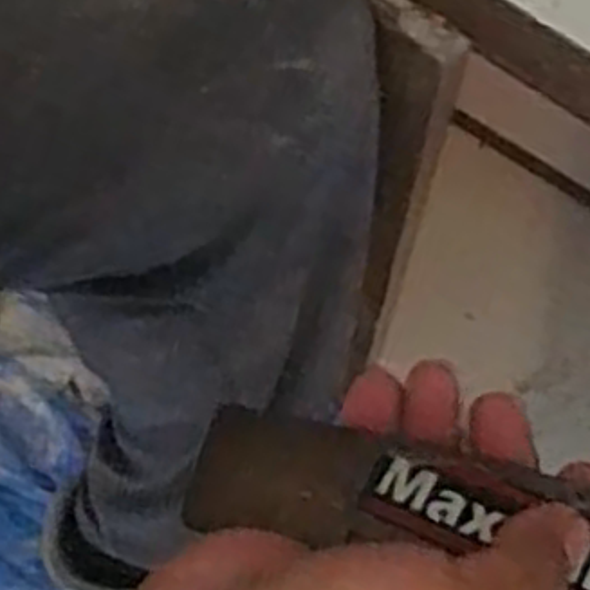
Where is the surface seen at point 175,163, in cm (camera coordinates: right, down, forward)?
(-4.0, -4.4, 40.1)

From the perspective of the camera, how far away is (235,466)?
34.3cm

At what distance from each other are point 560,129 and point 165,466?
38.9 centimetres

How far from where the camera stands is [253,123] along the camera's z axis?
402mm

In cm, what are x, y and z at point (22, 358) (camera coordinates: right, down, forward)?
(-20.3, 4.7, 89.2)

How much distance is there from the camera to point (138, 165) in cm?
39.6

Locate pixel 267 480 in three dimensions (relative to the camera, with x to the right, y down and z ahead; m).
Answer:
(-0.008, 0.053, 0.341)

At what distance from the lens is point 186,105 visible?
1.265 ft

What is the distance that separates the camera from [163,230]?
0.427 metres

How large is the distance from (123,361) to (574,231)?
44.5 centimetres

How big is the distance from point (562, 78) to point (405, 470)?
0.597ft

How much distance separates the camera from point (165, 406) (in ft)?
1.862

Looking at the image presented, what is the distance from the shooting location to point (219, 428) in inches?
13.79

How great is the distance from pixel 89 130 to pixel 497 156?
54.7cm

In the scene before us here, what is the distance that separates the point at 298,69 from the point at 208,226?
7.0cm

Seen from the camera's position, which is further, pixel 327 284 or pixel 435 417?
pixel 327 284

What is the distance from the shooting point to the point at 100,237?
0.421m

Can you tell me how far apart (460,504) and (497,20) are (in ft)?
0.643

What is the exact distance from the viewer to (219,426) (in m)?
0.351
